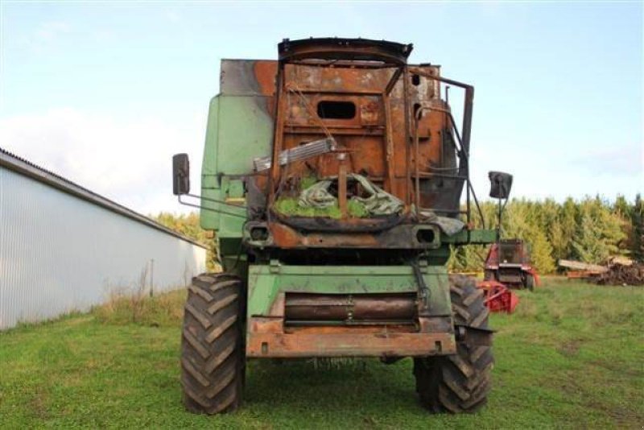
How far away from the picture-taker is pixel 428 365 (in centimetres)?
608

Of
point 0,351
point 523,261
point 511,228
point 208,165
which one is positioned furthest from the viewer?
point 511,228

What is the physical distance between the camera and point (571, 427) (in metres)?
5.62

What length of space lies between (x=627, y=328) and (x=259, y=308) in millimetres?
9623

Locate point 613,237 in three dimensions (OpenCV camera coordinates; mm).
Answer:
(19117, 1503, 42750)

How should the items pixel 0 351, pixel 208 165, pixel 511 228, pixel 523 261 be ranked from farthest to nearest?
pixel 511 228
pixel 523 261
pixel 0 351
pixel 208 165

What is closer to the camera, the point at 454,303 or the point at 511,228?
the point at 454,303

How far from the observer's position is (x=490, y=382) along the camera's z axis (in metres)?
5.83

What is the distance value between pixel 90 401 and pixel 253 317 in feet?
7.40

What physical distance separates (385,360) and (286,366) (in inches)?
104

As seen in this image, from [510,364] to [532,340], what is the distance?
269cm

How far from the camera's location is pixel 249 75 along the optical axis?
7430 millimetres

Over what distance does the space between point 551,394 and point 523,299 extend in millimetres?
12652

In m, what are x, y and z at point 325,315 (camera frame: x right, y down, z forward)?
(0.03, 0.86, 5.58)

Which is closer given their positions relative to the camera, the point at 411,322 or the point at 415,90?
the point at 411,322

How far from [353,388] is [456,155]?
2821 mm

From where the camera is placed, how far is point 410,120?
257 inches

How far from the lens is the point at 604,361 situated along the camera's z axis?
9125 mm

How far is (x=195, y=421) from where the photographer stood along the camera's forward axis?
5504 millimetres

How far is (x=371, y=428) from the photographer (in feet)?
18.0

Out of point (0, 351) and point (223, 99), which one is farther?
point (0, 351)

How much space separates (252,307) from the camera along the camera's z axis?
5434 mm

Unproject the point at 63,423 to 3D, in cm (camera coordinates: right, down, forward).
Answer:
(-222, 179, 561)
